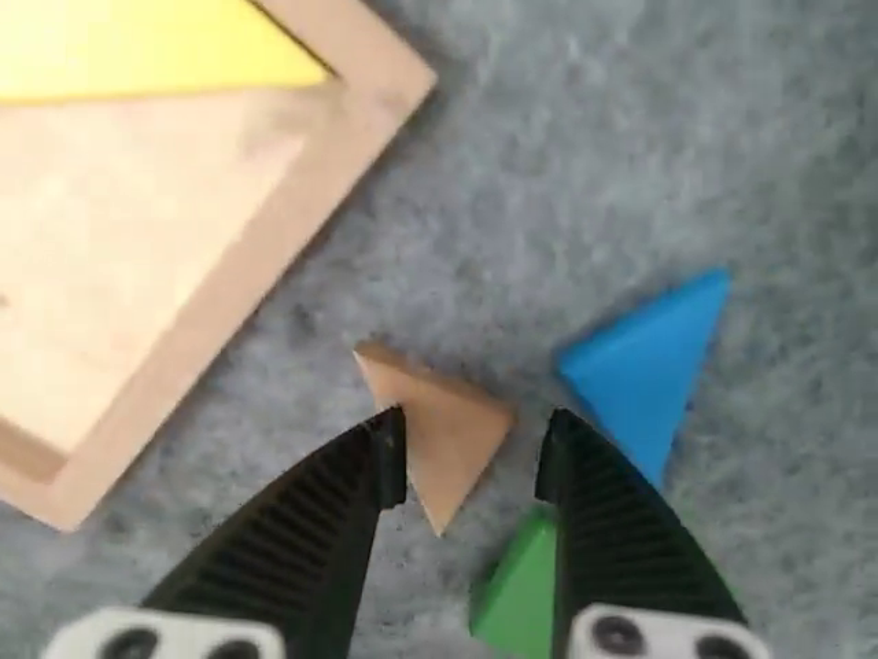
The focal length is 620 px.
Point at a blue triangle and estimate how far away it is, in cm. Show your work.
Location: (635, 370)
Endpoints: (583, 340), (696, 380)
Span in the image = √((696 - 583)² + (380 - 340)²) = 120 px
Actual span ≈ 2.2 cm
Depth = focal length · actual span / span in the image = 620 · 2.2 / 120 = 11.4 cm
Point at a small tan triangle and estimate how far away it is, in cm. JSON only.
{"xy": [458, 426], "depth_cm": 12.5}
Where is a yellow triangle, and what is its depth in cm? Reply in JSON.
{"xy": [65, 48], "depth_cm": 9.3}
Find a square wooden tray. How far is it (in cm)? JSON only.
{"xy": [124, 298], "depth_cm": 11.6}
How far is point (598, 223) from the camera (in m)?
0.113
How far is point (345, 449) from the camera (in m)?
0.111
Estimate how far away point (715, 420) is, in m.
0.131
